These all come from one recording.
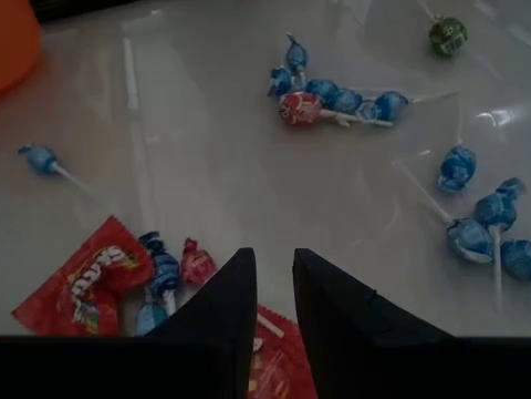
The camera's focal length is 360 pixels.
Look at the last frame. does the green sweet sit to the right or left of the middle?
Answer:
right
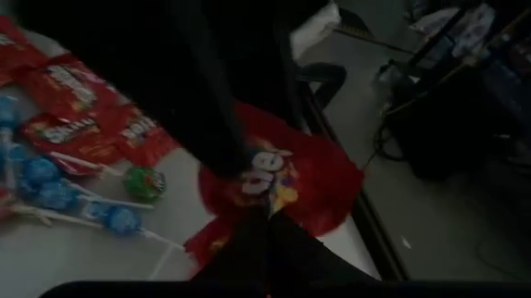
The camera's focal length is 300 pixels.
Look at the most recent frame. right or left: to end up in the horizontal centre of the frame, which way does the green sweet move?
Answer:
right
